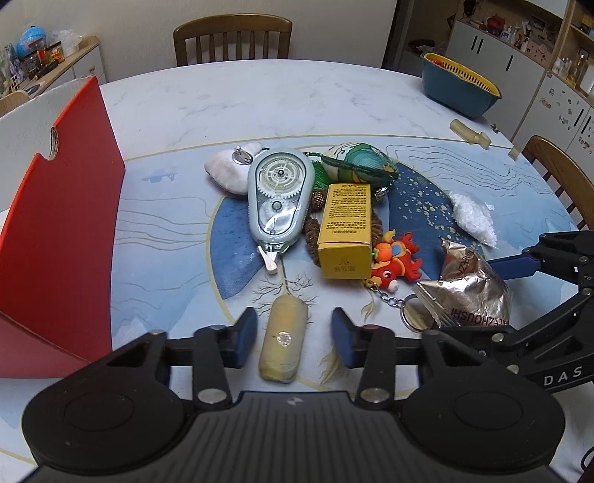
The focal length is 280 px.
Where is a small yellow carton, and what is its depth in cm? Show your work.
Position in the image: (345, 230)
Endpoints: (320, 231), (370, 231)
Size in pixels = 370 - 320 = 50 px
Actual size ~ 3.0 cm
Distance = focal length * actual size / size in pixels = 280 * 3.0 / 50 = 16.8 cm
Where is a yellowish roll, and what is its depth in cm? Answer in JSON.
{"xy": [285, 331], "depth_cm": 15.0}
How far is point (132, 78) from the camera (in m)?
0.397
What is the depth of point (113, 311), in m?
0.160
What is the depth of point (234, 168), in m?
0.215
